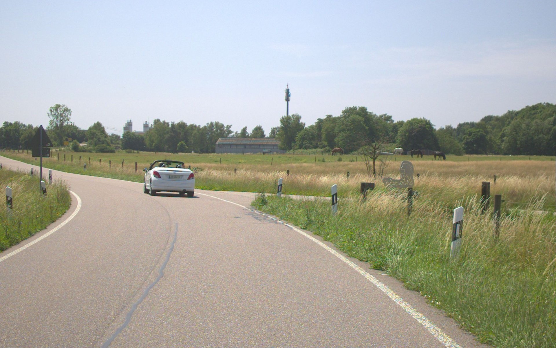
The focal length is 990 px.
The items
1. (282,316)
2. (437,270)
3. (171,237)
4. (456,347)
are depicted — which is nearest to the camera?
(456,347)

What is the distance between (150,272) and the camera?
47.7ft

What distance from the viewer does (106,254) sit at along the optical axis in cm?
1763

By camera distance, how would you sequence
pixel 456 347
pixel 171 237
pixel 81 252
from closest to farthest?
1. pixel 456 347
2. pixel 81 252
3. pixel 171 237

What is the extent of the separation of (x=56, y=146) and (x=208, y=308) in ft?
80.4

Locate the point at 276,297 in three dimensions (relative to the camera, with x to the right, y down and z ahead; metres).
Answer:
(0.00, 1.52, 11.96)

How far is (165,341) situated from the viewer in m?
8.88

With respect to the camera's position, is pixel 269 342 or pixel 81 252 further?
pixel 81 252

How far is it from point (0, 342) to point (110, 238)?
40.6ft

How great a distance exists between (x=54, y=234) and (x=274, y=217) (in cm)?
922

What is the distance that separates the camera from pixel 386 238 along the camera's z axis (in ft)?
60.8

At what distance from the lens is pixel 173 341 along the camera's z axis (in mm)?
8886

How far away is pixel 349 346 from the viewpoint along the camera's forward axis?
336 inches

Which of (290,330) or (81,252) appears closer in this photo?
(290,330)

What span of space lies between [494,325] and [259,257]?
8.56m

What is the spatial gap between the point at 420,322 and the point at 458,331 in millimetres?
550

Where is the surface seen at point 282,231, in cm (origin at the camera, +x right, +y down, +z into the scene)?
(14, 145, 2376)

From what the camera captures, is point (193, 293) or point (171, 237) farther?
point (171, 237)

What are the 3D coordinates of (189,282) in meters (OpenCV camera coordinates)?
(-1.15, 1.48, 13.21)

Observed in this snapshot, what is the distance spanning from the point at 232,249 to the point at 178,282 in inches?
197

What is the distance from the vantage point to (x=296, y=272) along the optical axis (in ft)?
48.6

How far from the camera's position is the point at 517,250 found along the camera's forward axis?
15021 mm

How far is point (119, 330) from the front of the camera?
9.46 meters
